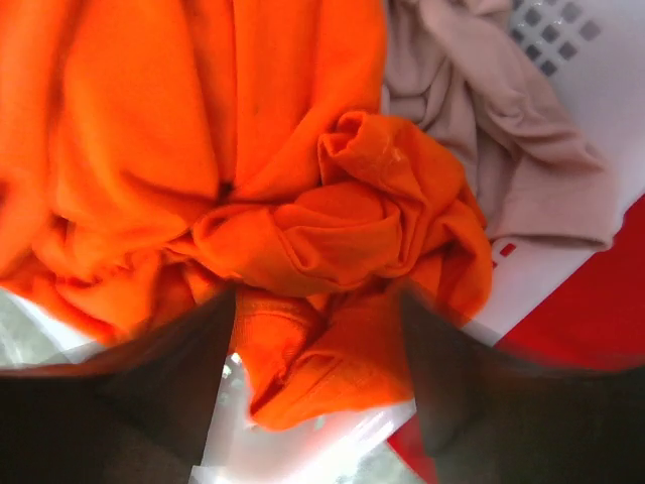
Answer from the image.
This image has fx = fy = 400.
1. Is the pale beige cloth @ <458, 76> left or right of the robot hand?
right
2. How far ahead, along the approach direction, is the pale beige cloth @ <458, 76> from the gripper fingers?
about 81 millimetres
